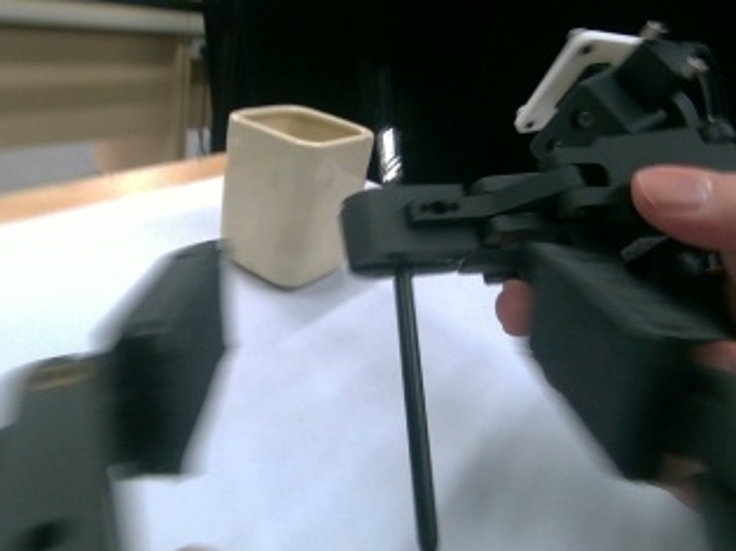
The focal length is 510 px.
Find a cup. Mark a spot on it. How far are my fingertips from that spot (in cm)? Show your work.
Where the fingertips would meet: pixel (372, 280), depth: about 11.2 cm
Cup: pixel (297, 148), depth: about 30.5 cm
Ahead = object depth - fingertip depth = 30.5 - 11.2 = 19.3 cm
Right of the fingertips: about -2.8 cm
Down from the fingertips: about -7.6 cm
Total distance = sqrt(ahead^2 + right^2 + down^2) = sqrt(19.3^2 + (-2.8)^2 + (-7.6)^2) = 20.9 cm
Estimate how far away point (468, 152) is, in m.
0.991
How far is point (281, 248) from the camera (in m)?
0.339
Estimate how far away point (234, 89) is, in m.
1.432
